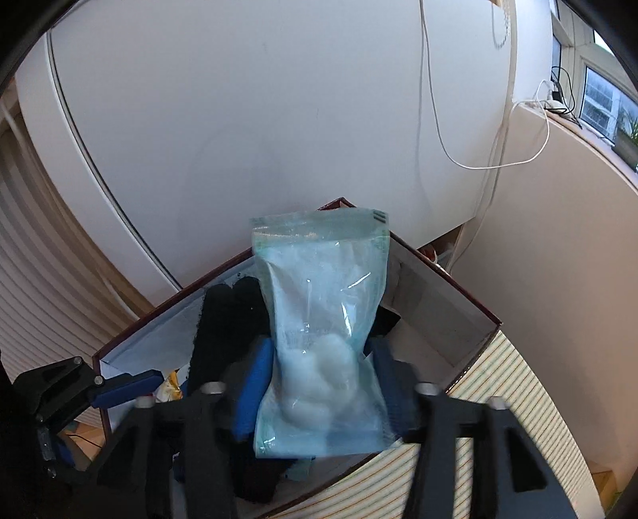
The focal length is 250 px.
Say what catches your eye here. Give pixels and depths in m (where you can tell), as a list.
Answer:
- black knitted glove (227, 323): 0.175 m
- clear bluish bag (323, 327)
- open box (459, 315): 0.167 m

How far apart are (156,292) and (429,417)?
0.291m

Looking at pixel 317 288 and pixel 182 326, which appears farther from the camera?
pixel 182 326

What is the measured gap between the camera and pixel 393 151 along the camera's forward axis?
27.1cm

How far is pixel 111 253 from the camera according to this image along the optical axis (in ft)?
0.594

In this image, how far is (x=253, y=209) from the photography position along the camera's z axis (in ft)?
0.807

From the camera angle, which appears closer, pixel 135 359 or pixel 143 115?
pixel 143 115

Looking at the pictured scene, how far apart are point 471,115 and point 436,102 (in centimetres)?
9.9

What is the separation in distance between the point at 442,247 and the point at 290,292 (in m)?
0.616

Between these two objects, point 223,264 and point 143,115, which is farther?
point 223,264

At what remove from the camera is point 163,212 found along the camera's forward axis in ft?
0.644

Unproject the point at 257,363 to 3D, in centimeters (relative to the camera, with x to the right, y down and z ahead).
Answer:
(-2.4, 3.6, 9.2)

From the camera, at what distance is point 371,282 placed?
113 mm

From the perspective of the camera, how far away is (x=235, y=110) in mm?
166

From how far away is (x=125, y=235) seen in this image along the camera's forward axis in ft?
0.596

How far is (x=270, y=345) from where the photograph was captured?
0.106 meters

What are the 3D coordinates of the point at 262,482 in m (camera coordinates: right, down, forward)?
(-0.047, 0.176, 0.149)

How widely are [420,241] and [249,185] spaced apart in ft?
1.166
